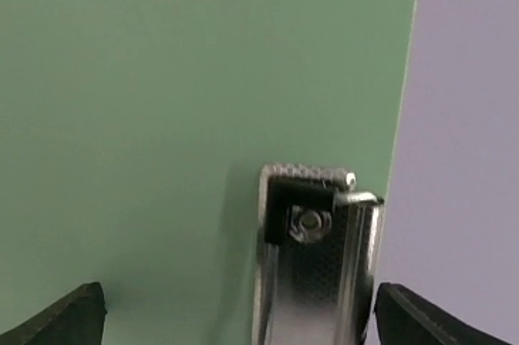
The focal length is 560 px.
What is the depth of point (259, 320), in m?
0.137
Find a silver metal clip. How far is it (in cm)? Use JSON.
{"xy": [309, 328], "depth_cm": 13.4}
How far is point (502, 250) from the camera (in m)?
0.387
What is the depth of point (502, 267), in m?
0.391
